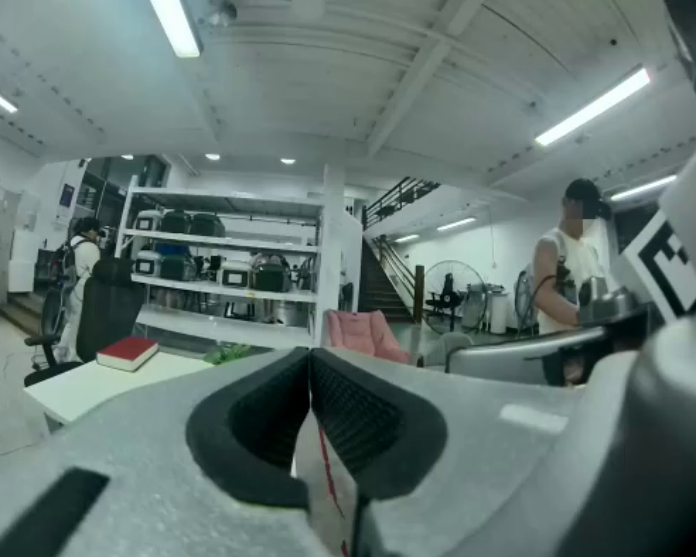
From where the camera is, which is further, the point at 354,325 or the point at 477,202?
the point at 477,202

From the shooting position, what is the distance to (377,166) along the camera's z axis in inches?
100.67

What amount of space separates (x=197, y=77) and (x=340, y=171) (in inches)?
73.78

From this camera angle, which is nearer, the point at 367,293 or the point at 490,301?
the point at 490,301

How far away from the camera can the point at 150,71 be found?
0.85 meters

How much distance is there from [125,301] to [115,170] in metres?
6.29

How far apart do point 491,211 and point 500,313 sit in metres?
2.20

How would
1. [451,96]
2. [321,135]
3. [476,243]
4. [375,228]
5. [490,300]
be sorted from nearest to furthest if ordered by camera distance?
[451,96] < [321,135] < [490,300] < [476,243] < [375,228]

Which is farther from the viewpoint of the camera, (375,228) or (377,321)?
(375,228)

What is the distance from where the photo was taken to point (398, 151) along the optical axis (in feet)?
8.45

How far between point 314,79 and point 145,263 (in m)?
2.42

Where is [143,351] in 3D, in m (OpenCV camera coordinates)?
(-0.826, 0.347, 0.643)

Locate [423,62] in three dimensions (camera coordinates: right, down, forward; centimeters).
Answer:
(66.6, -158.6, 112.7)

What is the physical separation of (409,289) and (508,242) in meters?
2.54

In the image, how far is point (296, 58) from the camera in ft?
3.80

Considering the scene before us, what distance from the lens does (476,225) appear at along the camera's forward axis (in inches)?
187.94

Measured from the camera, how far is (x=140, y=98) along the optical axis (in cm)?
109.5

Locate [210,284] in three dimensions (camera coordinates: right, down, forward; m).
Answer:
(-1.207, 0.090, 1.654)

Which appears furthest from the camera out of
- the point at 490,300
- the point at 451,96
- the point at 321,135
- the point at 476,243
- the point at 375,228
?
the point at 375,228

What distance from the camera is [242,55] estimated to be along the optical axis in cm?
102.9

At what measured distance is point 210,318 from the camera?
1.99 meters

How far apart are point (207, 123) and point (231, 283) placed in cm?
177.0

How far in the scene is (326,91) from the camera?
1.57m
